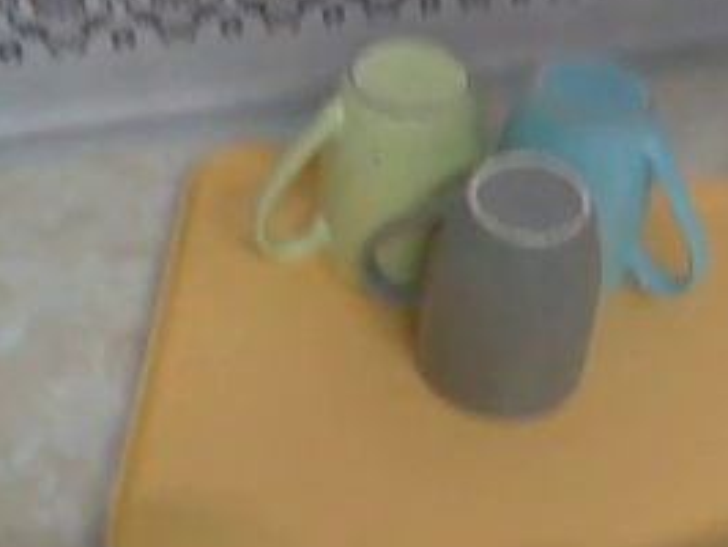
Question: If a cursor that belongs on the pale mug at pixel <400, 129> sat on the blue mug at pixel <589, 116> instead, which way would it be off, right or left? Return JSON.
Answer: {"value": "right"}

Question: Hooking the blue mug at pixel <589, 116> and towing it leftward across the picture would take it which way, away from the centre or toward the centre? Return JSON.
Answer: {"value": "toward the centre"}

